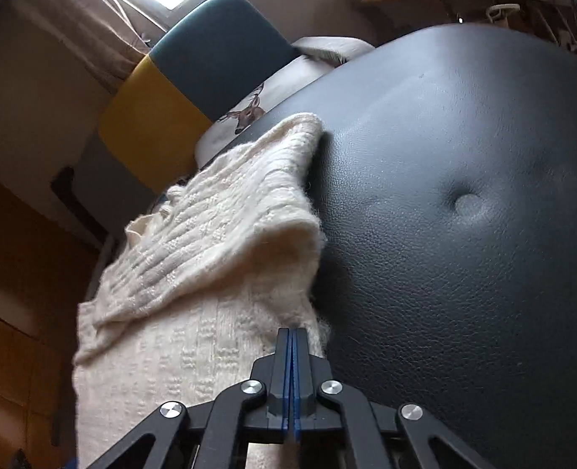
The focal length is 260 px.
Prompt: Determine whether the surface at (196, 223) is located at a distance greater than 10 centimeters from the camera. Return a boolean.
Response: true

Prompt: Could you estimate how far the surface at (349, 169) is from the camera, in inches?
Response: around 7 inches

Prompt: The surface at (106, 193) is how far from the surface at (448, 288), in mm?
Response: around 1211 millimeters

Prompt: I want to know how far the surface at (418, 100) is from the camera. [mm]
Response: around 180 millimeters

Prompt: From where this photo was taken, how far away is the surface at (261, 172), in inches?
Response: around 7 inches

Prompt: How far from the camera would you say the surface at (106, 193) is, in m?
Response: around 0.91 meters

